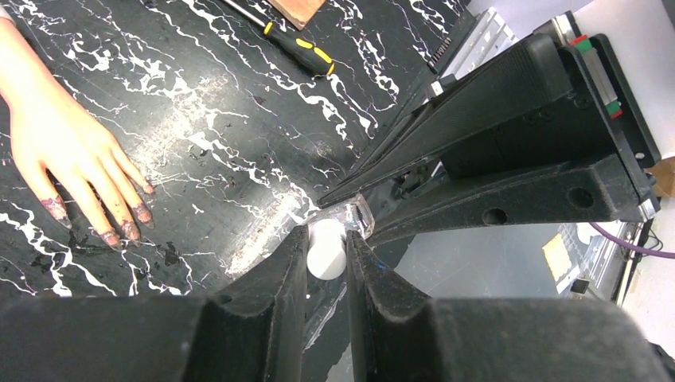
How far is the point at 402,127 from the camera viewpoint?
198mm

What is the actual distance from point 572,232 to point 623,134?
732mm

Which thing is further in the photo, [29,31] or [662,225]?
[662,225]

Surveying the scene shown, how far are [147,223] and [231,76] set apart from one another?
21.0cm

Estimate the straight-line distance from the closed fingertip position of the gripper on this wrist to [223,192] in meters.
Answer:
0.317

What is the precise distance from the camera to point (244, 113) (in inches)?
17.74

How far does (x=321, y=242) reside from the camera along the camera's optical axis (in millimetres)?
137

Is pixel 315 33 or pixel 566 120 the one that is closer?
pixel 566 120

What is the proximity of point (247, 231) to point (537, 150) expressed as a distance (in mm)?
367

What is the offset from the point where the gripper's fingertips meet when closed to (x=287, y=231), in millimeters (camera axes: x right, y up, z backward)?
(-57, -32, -319)

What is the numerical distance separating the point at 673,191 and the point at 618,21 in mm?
2955

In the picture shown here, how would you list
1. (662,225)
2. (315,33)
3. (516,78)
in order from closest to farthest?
(516,78) → (315,33) → (662,225)

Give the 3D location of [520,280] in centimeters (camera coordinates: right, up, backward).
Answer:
(36.3, -16.5, -65.3)

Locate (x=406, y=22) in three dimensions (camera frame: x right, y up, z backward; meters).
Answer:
(0.124, 0.283, -0.563)

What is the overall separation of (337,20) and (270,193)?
0.918 ft

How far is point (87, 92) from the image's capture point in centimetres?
38.0

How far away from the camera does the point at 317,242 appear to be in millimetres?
138

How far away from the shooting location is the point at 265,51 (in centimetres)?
46.4

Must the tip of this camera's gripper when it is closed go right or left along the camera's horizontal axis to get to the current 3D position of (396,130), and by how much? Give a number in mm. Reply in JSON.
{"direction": "right", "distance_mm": 40}

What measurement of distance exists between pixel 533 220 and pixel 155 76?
0.427 m

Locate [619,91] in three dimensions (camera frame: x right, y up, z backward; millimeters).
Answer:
(97, 34, -114)

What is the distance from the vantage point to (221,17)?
1.453 ft

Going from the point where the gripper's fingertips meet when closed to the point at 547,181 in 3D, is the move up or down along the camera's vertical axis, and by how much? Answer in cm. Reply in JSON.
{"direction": "up", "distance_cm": 2.2}

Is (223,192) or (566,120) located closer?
(566,120)

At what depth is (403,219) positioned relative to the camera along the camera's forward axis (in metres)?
0.165

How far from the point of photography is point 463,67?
1.977ft

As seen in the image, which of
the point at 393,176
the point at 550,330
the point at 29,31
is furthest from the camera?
the point at 29,31
